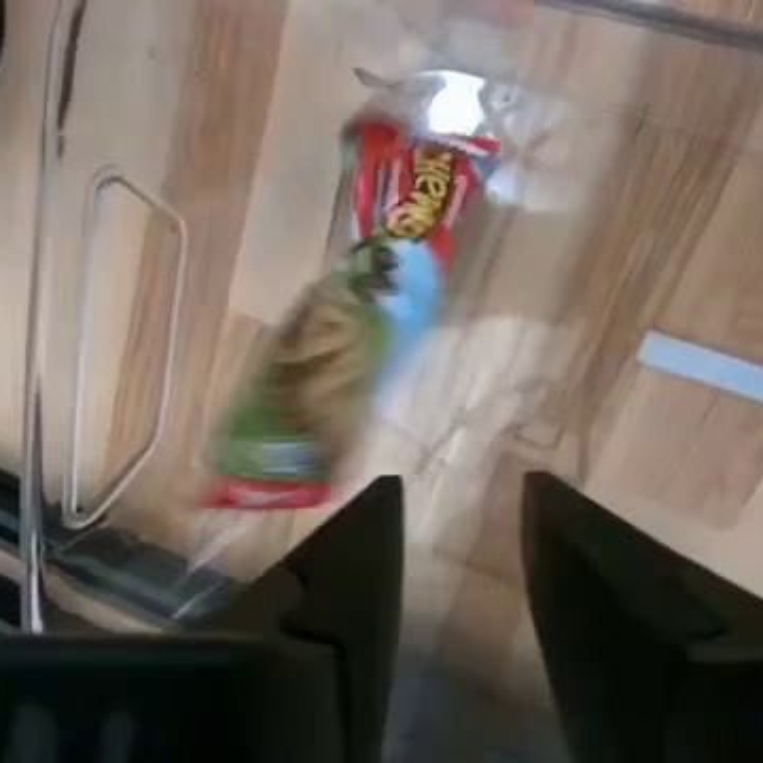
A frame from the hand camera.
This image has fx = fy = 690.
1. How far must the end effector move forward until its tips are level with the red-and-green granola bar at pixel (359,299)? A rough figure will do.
113 mm
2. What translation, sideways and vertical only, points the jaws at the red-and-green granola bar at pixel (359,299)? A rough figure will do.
24 mm left, 8 mm up
